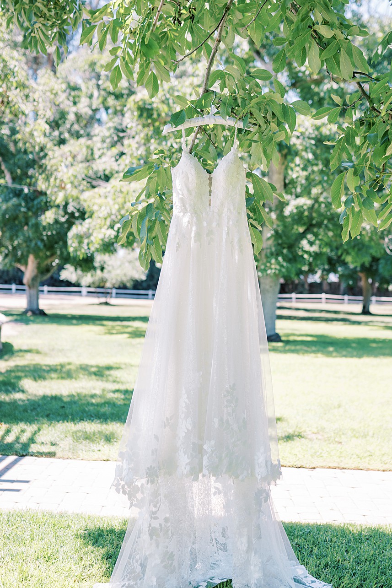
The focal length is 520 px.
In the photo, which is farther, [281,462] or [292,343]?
[292,343]

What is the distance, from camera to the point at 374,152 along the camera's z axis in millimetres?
2259

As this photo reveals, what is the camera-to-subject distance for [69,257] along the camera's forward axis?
1755 centimetres

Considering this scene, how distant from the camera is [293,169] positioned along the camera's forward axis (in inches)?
505

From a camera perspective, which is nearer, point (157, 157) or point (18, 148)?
point (157, 157)

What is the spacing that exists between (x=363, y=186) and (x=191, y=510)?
1754 mm

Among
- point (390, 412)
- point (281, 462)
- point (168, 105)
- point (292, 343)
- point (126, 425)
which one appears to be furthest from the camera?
point (292, 343)

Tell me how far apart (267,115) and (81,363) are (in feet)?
25.8

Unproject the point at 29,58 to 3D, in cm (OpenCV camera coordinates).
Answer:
(-513, -729, 1584)

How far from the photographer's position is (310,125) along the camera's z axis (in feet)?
36.3

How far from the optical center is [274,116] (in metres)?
2.35

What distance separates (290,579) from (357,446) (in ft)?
9.75

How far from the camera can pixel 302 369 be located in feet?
31.3

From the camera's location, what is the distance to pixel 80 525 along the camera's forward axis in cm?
337

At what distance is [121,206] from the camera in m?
11.4

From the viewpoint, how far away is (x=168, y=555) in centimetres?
244

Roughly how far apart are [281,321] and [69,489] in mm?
16567

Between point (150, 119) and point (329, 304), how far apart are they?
2365 centimetres

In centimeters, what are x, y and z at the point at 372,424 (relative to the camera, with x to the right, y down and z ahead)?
(209, 154, 610)

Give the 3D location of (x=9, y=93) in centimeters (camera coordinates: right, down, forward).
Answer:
(-289, -313, 800)

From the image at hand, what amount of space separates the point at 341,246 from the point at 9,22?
13.9 meters

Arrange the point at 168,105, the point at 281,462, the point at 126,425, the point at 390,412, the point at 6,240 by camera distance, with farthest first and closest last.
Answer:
the point at 6,240 > the point at 168,105 > the point at 390,412 > the point at 281,462 > the point at 126,425
